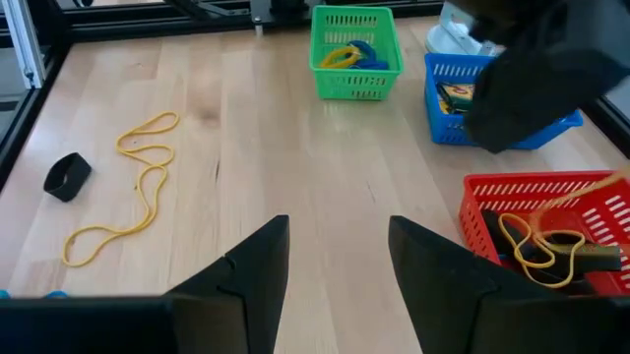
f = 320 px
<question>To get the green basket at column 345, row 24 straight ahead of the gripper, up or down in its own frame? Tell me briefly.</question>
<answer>It's up in the gripper's frame.</answer>
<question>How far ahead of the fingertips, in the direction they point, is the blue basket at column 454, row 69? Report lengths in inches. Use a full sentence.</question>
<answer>The approach-axis offset between the TCP and the blue basket at column 454, row 69 is 13 inches.</answer>
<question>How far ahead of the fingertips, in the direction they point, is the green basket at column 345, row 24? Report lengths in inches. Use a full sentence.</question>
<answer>The approach-axis offset between the TCP and the green basket at column 345, row 24 is 17 inches.</answer>
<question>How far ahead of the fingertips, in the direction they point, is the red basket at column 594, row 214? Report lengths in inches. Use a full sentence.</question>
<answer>The approach-axis offset between the TCP and the red basket at column 594, row 214 is 7 inches.</answer>
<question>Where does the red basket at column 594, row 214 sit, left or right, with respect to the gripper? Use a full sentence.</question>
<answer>Relative to the end effector, the red basket at column 594, row 214 falls on the right.</answer>
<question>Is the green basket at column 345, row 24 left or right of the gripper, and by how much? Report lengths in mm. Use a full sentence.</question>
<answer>In the left-right direction, the green basket at column 345, row 24 is displaced from the claw by 36 millimeters right.</answer>
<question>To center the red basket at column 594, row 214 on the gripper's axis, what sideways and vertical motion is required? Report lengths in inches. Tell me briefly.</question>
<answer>Shift 10 inches right and 4 inches down.</answer>
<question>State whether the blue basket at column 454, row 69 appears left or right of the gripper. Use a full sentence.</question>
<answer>Horizontally, the blue basket at column 454, row 69 is offset from the gripper to the right.</answer>
